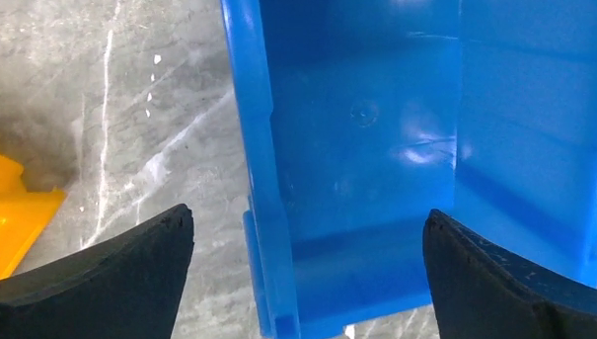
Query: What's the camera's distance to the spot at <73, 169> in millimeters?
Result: The depth is 238 millimeters.
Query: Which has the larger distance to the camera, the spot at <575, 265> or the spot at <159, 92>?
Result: The spot at <159, 92>, I'd say.
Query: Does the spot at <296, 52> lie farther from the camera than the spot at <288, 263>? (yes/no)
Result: yes
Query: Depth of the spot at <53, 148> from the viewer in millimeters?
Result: That's 232 millimeters.
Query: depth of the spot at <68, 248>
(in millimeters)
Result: It's about 254 millimeters away.
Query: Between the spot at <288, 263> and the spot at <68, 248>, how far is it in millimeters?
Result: 164 millimeters
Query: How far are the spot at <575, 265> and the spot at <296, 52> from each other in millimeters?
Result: Best guess: 175 millimeters.
